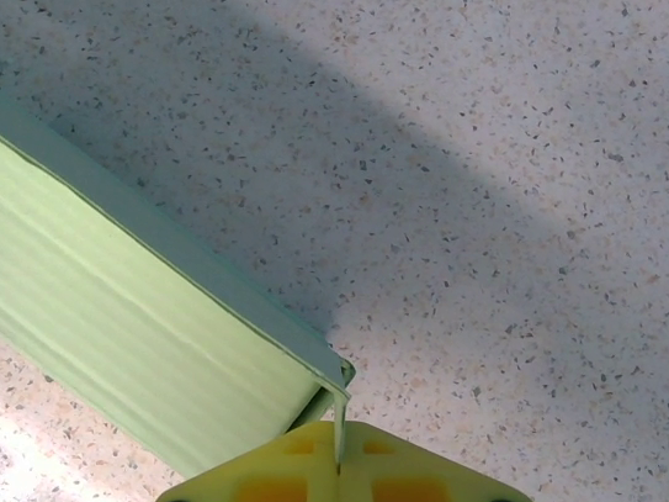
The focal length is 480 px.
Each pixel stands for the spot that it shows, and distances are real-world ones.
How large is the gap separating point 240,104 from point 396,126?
7.1cm

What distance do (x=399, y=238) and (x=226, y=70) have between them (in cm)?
10.9

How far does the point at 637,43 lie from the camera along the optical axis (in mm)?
238

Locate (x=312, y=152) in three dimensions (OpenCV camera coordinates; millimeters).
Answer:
(-10, -44, 219)

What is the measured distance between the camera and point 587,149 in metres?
0.23

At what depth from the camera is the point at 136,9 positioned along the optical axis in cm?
22.2

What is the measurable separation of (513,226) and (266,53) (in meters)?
0.14

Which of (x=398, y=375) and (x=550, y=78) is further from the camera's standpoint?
(x=550, y=78)

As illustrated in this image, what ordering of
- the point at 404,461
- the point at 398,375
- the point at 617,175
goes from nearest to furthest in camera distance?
the point at 404,461, the point at 398,375, the point at 617,175

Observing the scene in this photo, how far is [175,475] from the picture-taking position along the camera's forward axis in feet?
0.64

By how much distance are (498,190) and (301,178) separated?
90 millimetres

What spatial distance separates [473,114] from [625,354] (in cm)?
13.0

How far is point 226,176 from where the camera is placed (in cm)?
21.4

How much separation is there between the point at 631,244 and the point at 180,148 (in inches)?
8.29

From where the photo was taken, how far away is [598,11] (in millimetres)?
239

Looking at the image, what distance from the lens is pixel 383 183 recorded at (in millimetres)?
219

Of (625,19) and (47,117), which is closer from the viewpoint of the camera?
(47,117)

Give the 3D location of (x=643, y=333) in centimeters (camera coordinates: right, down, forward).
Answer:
(14.1, 3.8, 21.8)

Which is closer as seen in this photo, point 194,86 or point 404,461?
point 404,461

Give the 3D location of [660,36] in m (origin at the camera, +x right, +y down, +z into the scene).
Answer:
(0.160, -0.105, 0.239)

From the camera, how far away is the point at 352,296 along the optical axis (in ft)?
0.69

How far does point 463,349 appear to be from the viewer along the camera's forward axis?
0.21m

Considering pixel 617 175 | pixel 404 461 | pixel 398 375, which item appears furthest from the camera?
pixel 617 175
